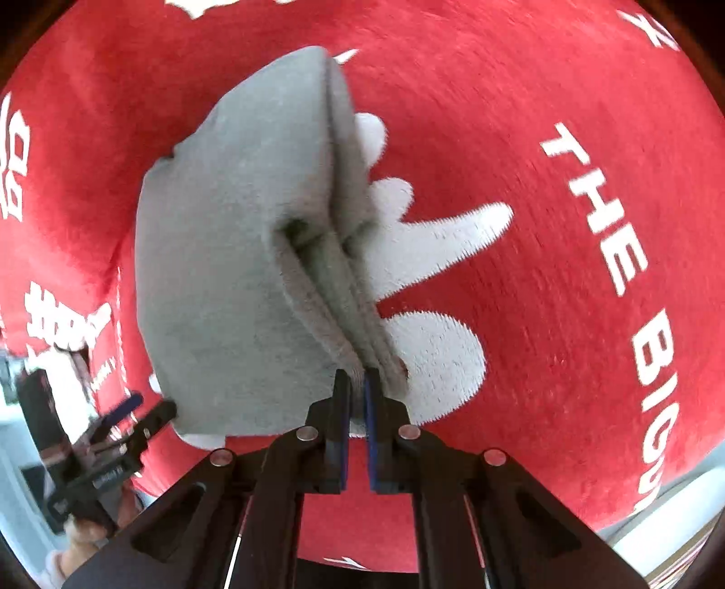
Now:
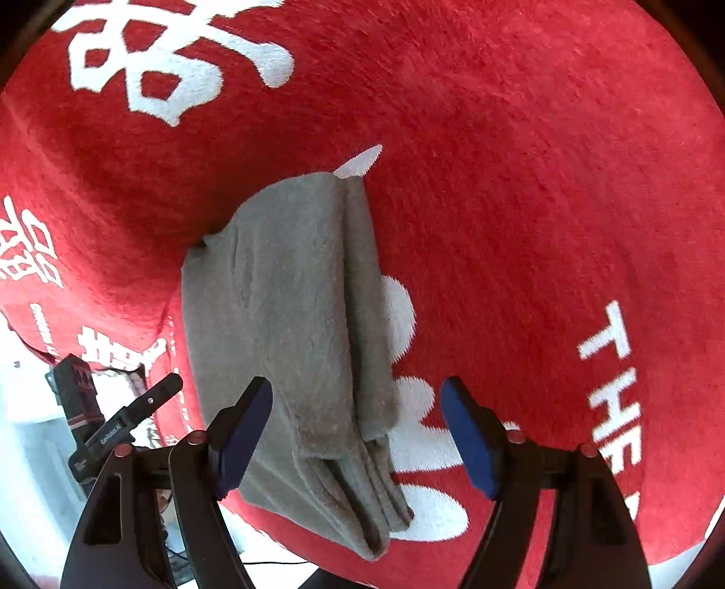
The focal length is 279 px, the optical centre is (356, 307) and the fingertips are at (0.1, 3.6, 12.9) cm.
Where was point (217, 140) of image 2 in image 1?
[224, 35]
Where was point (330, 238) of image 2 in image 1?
[317, 74]
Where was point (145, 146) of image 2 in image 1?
[163, 30]
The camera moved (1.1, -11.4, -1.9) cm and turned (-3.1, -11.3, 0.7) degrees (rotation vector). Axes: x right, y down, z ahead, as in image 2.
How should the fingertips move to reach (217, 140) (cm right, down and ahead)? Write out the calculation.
In image 1: (224, 35)
Lens distortion: too large to triangulate
Depth by eye ≈ 17.3 cm
Right of the camera ≈ -11.0 cm
Down from the camera ≈ -13.3 cm
Offset = (right, down, depth) - fingertips = (-11.0, -13.3, 17.3) - (0.1, 3.6, 12.9) = (-11.1, -16.9, 4.4) cm
Between the fingers? no
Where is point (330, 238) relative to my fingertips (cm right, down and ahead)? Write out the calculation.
In image 1: (317, 74)
Lens distortion: too large to triangulate
Depth by eye ≈ 14.2 cm
Right of the camera = (x - centre x) · depth / focal length = (330 - 356) · 14.2 / 279 = -1.3 cm
Down from the camera = (y - centre y) · depth / focal length = (238 - 307) · 14.2 / 279 = -3.5 cm
Offset = (right, down, depth) - fingertips = (-1.3, -3.5, 14.2) - (0.1, 3.6, 12.9) = (-1.4, -7.1, 1.3) cm
Between the fingers? no
